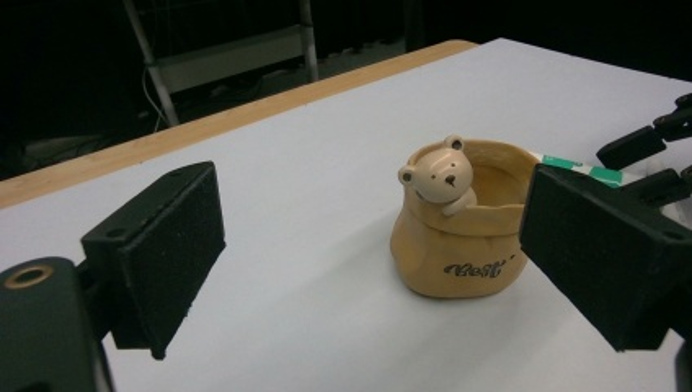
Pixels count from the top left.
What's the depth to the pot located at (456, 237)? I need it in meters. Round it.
0.19 meters
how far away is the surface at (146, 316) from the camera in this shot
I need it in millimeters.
66 millimeters
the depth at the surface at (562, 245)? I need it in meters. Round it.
0.08 meters
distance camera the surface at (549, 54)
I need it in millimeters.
556 millimeters
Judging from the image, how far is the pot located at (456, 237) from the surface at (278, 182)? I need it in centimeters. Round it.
19 centimeters
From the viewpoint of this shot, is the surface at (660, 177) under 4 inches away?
no
